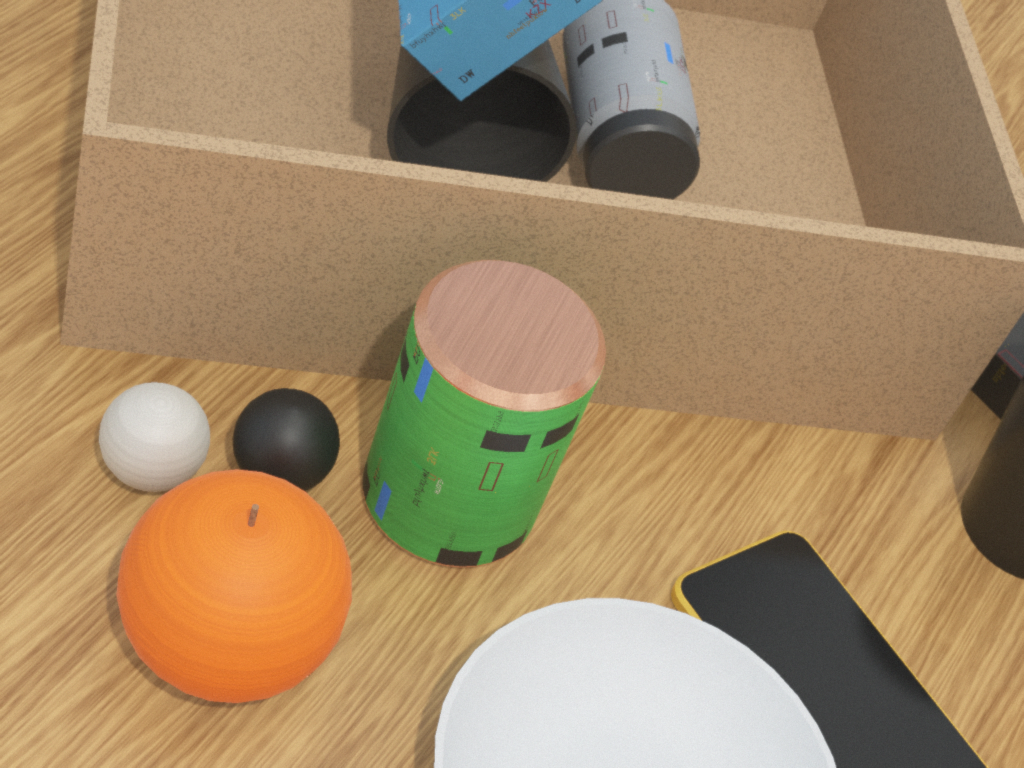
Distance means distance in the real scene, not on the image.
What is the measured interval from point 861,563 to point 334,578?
0.863 ft

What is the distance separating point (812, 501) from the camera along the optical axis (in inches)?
32.13

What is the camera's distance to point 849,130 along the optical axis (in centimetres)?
97.7

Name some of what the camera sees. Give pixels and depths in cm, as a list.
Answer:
- jar (632, 99): 87.0 cm
- ball (154, 437): 70.0 cm

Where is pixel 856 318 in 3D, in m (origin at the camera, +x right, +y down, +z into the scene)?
(0.148, -0.028, 0.789)

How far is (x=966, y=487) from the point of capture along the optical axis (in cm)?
84.6

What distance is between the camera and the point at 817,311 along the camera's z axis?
78.4cm

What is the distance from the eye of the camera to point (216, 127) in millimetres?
869

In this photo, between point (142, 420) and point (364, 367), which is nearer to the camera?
point (142, 420)

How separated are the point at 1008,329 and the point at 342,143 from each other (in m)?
0.322

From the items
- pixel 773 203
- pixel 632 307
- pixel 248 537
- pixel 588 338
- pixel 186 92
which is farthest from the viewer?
pixel 773 203

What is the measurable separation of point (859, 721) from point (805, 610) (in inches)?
2.09

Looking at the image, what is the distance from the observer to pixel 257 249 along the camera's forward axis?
0.731 meters

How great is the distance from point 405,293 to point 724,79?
311 millimetres

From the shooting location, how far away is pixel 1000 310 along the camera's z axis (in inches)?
31.18

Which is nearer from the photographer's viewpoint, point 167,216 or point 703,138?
point 167,216

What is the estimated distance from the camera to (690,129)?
0.876 meters

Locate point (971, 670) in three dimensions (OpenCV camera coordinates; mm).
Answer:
(194, 121, 777)
